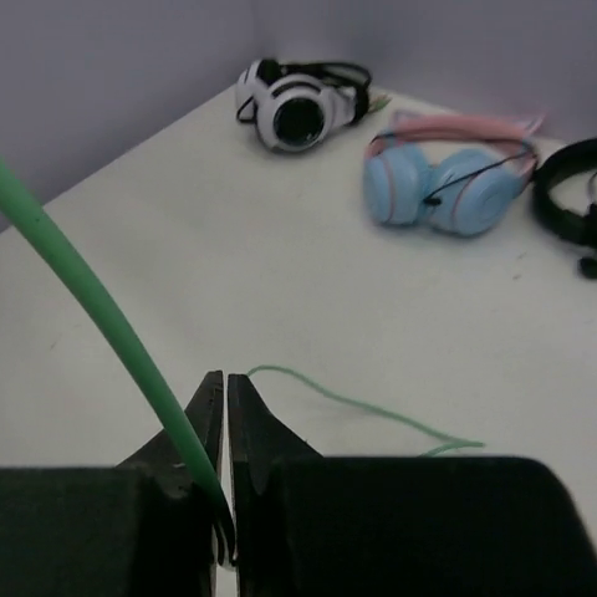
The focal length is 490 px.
> In the direction the fingers point, how far is the black headset seen at [592, 229] ahead of the jaws? Measure in meters. Leave out the unit.
0.245
> How far do I shift left or right to line up with the black headset seen at [592, 229]? Measure in meters.
right by 0.321
> left or right of the gripper, the padded ear cup seen at [396, 179]?
right
> How far ahead, along the approach direction, is the padded ear cup seen at [396, 179] from the gripper fingers? Measure in meters. Leave out the unit.
0.327
